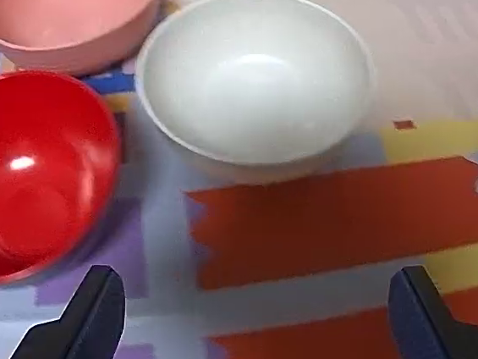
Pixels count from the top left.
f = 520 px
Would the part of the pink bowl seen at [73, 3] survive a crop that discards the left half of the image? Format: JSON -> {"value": "no"}
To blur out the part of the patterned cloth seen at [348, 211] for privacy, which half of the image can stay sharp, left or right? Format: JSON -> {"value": "left"}
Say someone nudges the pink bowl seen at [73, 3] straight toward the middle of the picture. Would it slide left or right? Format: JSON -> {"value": "right"}
